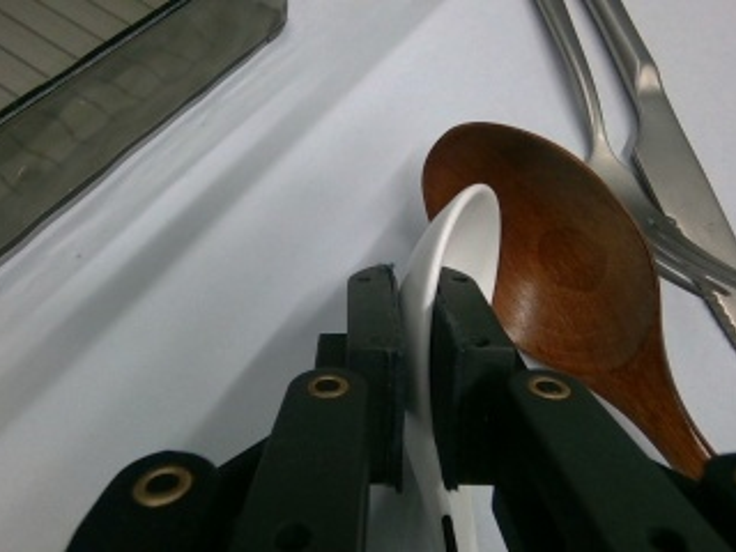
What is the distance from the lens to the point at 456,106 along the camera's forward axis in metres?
0.17

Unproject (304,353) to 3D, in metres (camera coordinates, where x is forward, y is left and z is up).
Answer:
(0.123, 0.016, -0.019)

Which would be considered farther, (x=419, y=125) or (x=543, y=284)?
(x=419, y=125)

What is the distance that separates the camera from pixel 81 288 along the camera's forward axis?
0.12 m

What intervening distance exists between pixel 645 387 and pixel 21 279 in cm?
14.3

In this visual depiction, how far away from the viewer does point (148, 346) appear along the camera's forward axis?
119 millimetres

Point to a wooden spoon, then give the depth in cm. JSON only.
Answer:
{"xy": [566, 277], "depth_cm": 10.8}

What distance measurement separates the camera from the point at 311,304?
0.421 ft

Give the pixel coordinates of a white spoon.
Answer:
[458, 247]

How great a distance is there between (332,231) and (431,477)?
0.07 metres

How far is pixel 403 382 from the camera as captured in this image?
0.08 m

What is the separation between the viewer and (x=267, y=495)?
0.05 metres

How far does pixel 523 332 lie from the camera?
108 mm

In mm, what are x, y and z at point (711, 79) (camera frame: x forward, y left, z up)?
(186, -129, 74)

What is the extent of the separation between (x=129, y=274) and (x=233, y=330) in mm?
30

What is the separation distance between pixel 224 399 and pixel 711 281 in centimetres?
13.8

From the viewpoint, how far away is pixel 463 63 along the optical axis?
17.4 centimetres

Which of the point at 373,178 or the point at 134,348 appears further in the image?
the point at 373,178

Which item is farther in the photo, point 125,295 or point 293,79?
point 293,79
